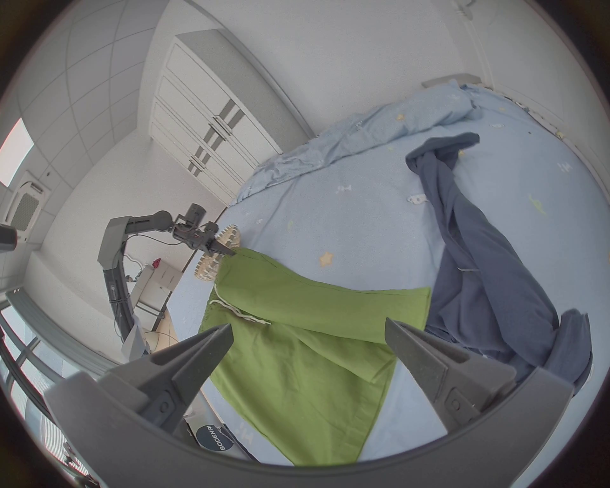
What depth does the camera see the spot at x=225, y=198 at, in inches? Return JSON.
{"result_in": 88.7}
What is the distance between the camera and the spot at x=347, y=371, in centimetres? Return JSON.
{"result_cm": 18.7}
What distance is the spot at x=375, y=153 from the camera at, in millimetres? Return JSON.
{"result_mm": 494}
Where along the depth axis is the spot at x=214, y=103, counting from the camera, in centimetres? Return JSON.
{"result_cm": 103.1}
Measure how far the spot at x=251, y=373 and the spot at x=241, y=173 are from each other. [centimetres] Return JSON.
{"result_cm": 188.8}
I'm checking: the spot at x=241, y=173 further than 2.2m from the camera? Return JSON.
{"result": false}
